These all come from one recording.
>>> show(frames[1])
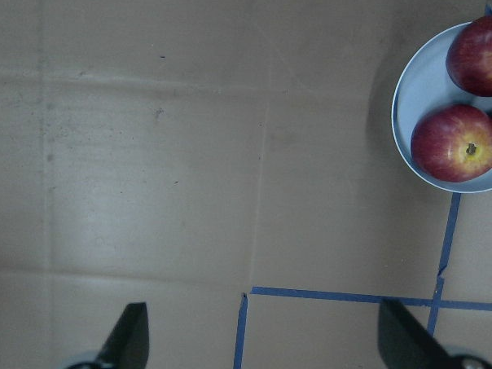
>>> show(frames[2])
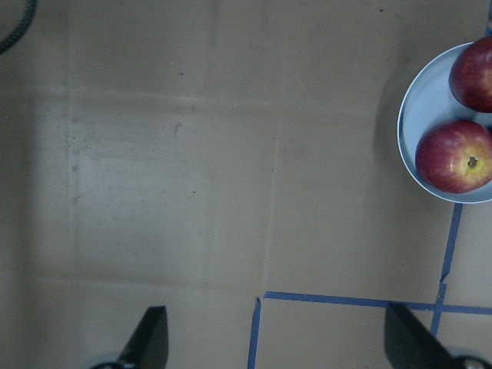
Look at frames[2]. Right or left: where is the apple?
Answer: right
